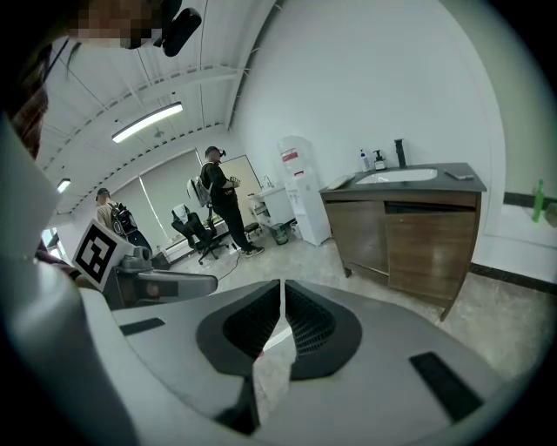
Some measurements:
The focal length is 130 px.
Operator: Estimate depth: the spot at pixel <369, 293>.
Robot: Around 773 mm.
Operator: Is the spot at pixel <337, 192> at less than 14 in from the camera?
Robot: No
